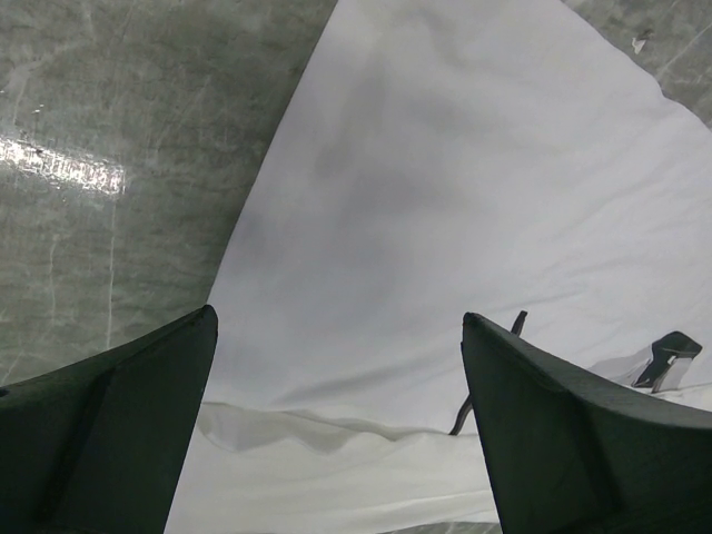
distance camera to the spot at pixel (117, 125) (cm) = 17
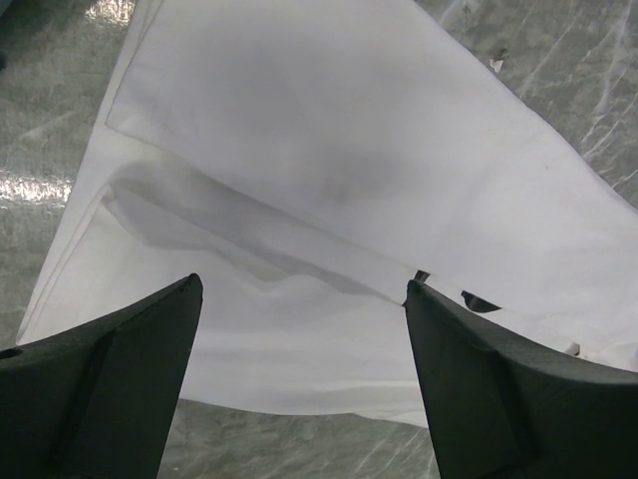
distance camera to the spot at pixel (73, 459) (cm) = 8
